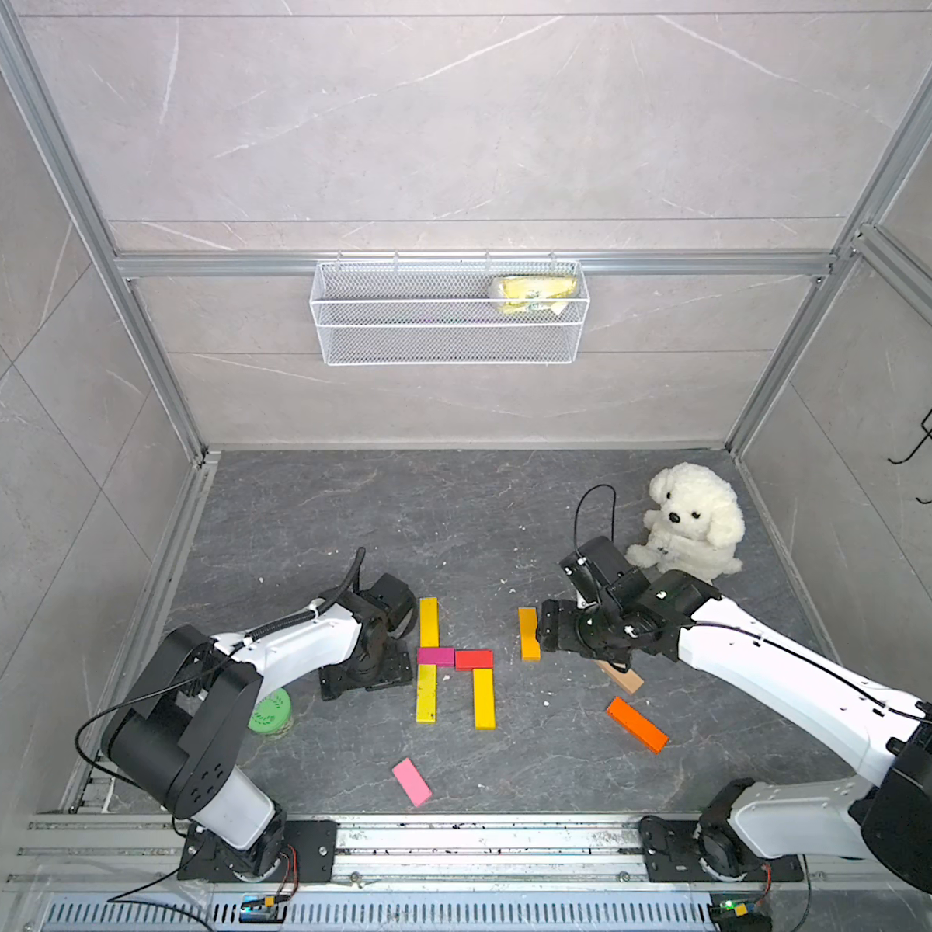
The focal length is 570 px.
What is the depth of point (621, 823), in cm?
78.4
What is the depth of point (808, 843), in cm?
55.7
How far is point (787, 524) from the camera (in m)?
1.119
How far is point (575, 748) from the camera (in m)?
0.841
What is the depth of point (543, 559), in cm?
104.9
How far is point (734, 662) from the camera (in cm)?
51.5
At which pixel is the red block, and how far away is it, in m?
(466, 660), 0.919 m
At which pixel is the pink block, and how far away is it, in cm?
(405, 772), 80.9 cm
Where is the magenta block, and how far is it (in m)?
(444, 655), 0.926 m
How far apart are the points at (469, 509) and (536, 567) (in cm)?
18.1
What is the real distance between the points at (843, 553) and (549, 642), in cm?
61.0
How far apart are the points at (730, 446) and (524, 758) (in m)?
0.841
